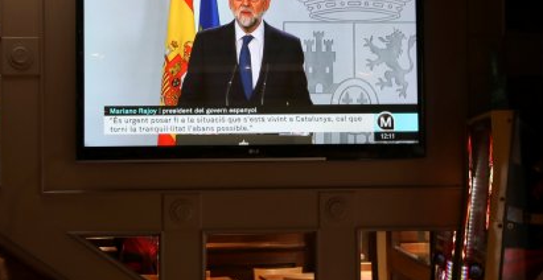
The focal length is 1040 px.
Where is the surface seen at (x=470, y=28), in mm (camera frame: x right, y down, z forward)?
(1156, -647, 5976)

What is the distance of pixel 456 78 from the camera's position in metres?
5.98

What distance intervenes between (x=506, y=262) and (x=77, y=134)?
7.95 ft

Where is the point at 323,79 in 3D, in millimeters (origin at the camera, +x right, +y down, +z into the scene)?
(292, -340, 5872)

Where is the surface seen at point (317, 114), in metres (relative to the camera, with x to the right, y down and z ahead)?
(0.26, -0.15, 5.86)

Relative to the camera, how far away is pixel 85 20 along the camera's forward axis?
5.83 meters

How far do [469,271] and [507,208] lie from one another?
0.45 m

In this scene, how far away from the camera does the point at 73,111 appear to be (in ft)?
19.3

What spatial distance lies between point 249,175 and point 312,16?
3.17 feet

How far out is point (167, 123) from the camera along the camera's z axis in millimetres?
5834

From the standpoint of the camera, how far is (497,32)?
596 centimetres

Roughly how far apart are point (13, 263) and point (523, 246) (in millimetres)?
2632

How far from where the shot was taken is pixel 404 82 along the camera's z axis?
589 cm

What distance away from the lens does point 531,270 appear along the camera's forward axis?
519 centimetres

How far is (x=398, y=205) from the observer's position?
5895 millimetres

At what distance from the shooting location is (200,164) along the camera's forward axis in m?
5.86

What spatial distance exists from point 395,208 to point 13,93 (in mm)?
2233

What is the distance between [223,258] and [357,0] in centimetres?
165
